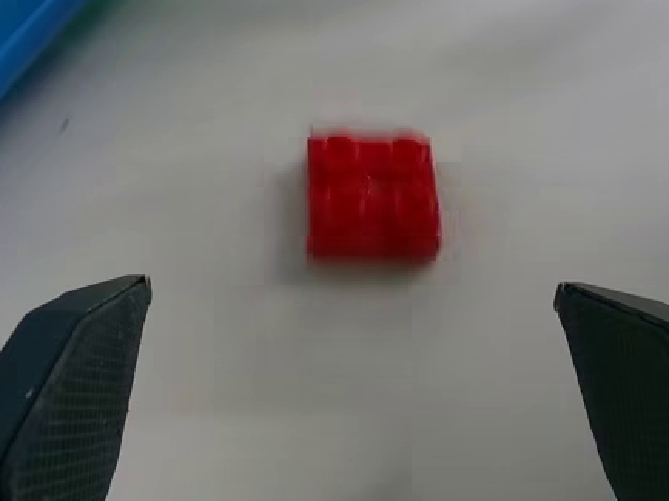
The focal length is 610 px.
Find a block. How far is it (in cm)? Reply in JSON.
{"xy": [372, 198], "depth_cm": 14.6}
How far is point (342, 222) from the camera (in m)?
0.143
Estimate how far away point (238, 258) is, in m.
0.150
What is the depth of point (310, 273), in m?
0.149
